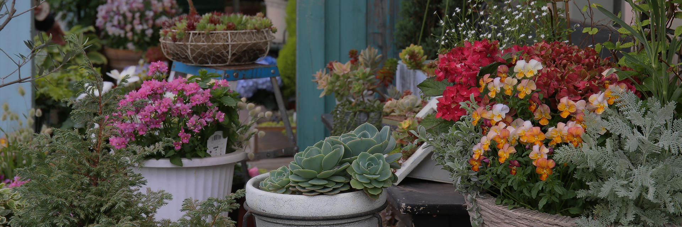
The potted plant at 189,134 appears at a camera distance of 5.2 feet.
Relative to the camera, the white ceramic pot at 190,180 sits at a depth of 5.3 feet.
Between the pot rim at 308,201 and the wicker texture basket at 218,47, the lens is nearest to the pot rim.
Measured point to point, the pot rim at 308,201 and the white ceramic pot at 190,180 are 1.9 feet apart.
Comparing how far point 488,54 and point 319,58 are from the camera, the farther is point 319,58.
